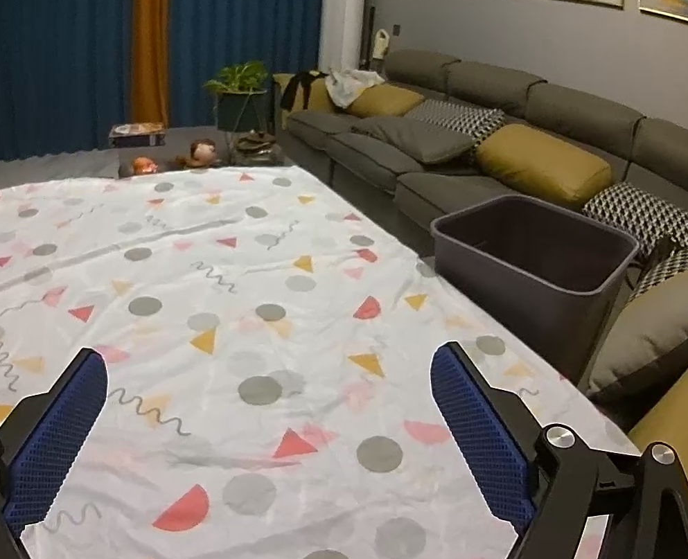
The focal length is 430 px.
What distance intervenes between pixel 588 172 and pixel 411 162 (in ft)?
2.69

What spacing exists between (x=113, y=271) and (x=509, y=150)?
1.81m

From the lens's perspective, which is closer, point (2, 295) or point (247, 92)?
point (2, 295)

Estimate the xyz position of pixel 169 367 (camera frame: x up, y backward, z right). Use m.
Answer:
(-0.072, -0.307, -0.134)

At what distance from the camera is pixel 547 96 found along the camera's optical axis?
182.6 cm

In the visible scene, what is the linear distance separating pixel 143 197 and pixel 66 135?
284.4 centimetres

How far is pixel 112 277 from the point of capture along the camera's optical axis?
391mm

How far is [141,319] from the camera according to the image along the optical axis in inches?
13.65

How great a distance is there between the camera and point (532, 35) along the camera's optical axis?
195.9 centimetres

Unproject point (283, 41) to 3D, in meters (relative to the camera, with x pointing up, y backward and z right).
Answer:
(1.981, -3.106, -0.445)

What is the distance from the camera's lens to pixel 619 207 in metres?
1.34

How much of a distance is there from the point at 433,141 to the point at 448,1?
1340 millimetres

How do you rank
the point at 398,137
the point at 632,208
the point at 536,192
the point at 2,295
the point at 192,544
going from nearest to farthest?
the point at 192,544 → the point at 2,295 → the point at 632,208 → the point at 536,192 → the point at 398,137

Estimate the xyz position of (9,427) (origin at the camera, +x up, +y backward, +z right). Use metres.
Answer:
(-0.033, -0.062, -0.065)

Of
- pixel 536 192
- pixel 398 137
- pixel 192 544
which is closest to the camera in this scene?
pixel 192 544

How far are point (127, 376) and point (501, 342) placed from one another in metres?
0.34

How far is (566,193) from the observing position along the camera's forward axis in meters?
1.53

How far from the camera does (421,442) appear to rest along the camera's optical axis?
0.935 feet

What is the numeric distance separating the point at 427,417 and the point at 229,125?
53.06 inches

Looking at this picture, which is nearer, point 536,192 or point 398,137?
point 536,192

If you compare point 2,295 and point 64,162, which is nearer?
point 2,295

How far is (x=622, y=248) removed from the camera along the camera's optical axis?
49.1cm

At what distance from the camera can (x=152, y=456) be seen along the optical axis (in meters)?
0.24
